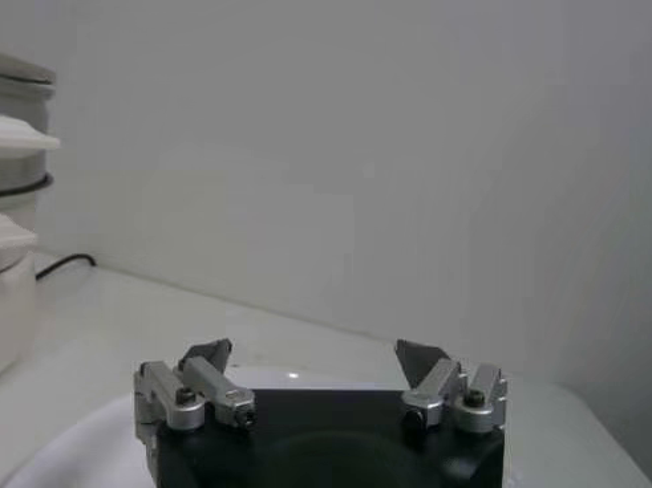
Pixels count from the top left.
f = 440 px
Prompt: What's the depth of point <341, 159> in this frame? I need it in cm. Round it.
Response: Roughly 50 centimeters from the viewpoint.

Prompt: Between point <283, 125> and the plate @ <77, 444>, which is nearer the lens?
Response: Looks like the plate @ <77, 444>.

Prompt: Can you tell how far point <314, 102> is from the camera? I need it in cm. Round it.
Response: Close to 50 centimeters.

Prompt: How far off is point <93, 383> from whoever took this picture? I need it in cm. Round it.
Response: Point <93, 383> sits about 34 centimeters away.

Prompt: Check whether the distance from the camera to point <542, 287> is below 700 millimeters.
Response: yes

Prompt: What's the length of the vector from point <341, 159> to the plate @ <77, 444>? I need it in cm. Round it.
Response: Around 37 centimeters.

